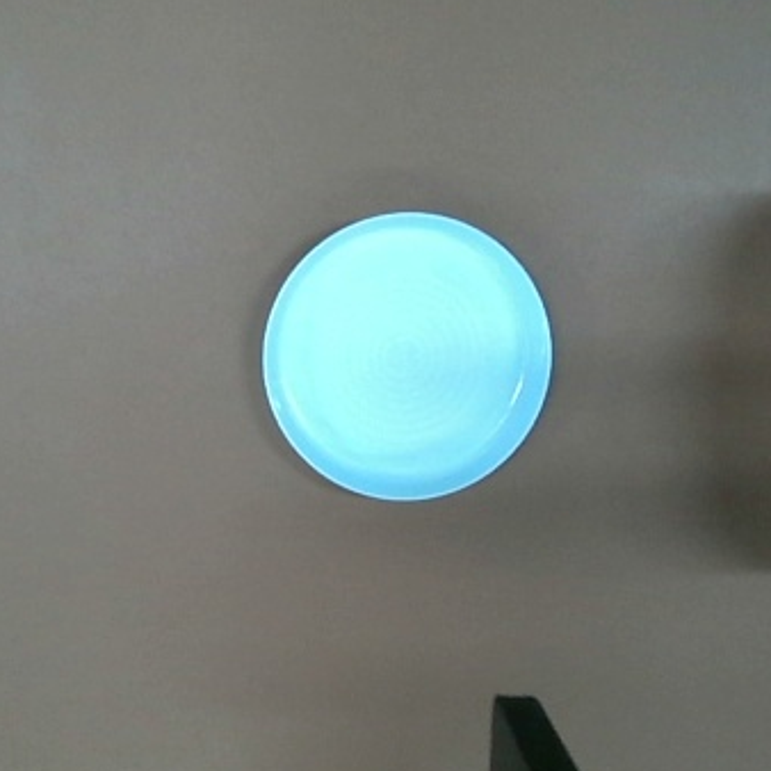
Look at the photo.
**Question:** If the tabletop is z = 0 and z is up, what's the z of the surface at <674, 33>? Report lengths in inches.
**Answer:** 0.0

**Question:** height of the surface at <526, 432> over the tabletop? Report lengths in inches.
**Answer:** 0.8

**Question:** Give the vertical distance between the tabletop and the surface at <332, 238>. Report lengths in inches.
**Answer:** 0.6

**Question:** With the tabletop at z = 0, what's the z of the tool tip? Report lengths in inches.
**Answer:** 17.0

